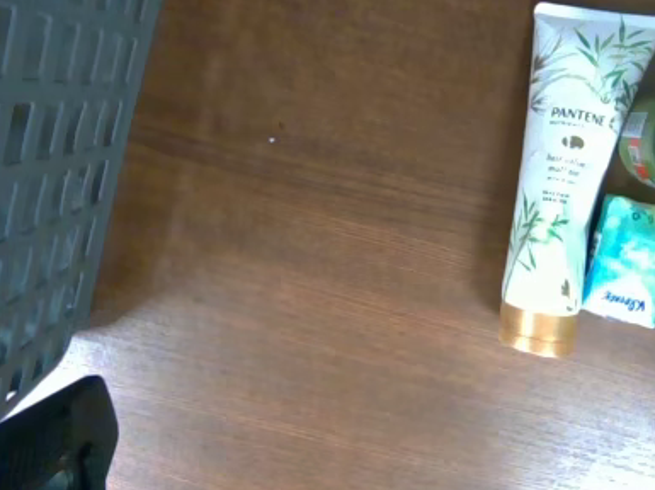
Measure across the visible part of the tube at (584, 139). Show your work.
Actual size ≈ 20.9 cm
Edge pixels: (557, 356), (601, 13)
Apparent size = √((601 − 557)² + (356 − 13)²) = 346 px
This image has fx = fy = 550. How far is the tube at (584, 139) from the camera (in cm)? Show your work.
Distance = focal length × actual size / apparent size = 550 × 20.9 / 346 = 33.2 cm
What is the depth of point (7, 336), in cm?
28.0
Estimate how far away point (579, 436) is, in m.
0.39
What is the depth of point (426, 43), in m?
0.35
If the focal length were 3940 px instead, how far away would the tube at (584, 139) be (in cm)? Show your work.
Distance = focal length × actual size / apparent size = 3940 × 20.9 / 346 = 238.0 cm
